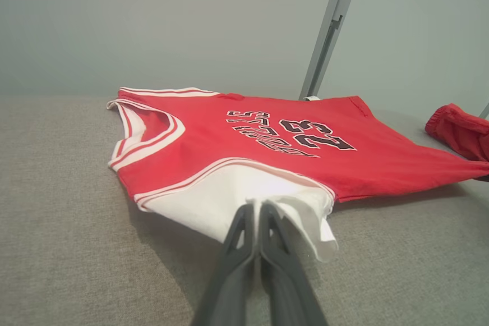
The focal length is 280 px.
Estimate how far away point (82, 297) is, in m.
0.155
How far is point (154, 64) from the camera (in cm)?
63.7
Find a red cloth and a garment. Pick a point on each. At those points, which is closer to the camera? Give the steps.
Red cloth: pixel (463, 131), depth ≈ 45.2 cm
Garment: pixel (216, 150), depth ≈ 25.3 cm
Depths: 25.3 < 45.2
Closer to the camera: garment
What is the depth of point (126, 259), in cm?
17.7
